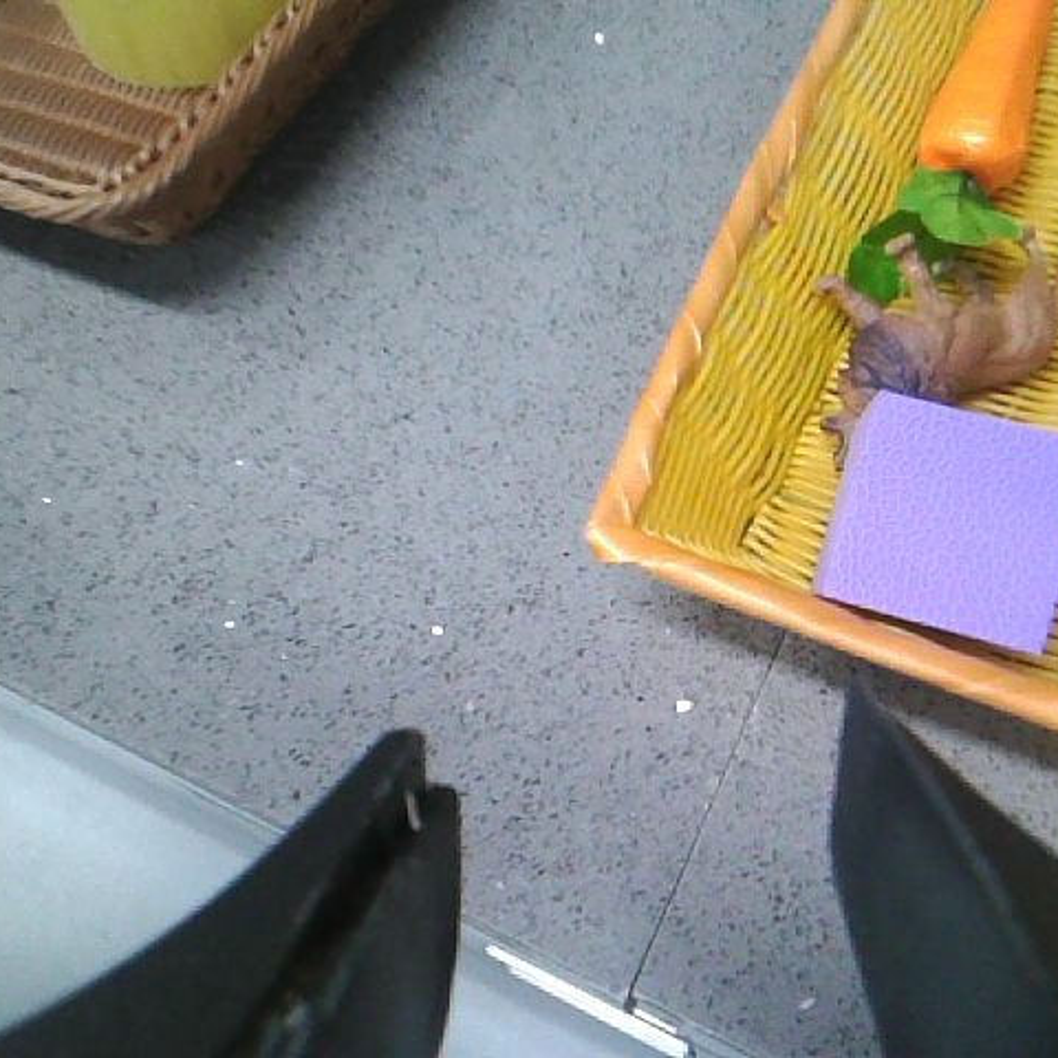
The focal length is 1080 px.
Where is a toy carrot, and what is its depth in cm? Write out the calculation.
Position in the image: (988, 89)
Edge pixels: (952, 72), (1035, 100)
Size in pixels = sqrt((1035 - 952)^2 + (100 - 72)^2) = 88 px
Actual size ≈ 3.3 cm
Distance = focal length * actual size / size in pixels = 1080 * 3.3 / 88 = 40.5 cm
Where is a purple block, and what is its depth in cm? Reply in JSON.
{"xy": [957, 523], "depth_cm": 29.6}
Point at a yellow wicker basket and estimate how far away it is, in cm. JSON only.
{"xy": [693, 497], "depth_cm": 34.1}
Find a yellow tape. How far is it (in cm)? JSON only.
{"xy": [162, 34], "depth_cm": 46.7}
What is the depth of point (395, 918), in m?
0.094
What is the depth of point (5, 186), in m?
0.396
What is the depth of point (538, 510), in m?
0.392
